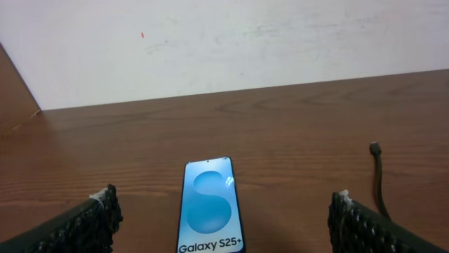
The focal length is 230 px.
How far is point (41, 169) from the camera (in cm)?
41.5
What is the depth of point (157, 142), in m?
0.45
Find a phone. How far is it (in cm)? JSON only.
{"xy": [211, 228], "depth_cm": 26.2}
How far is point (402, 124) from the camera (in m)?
0.40
